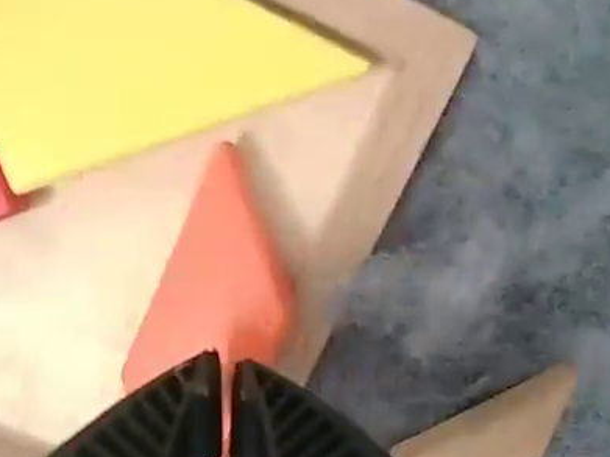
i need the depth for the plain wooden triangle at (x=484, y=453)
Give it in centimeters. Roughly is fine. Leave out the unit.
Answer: 14
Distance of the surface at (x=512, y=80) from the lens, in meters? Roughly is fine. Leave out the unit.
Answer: 0.14
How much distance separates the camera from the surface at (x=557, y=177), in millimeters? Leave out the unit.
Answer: 143
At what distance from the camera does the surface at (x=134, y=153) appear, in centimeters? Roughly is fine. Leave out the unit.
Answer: 13
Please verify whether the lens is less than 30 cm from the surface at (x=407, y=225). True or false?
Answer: True.
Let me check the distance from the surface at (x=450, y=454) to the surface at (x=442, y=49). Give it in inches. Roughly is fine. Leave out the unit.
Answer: 3
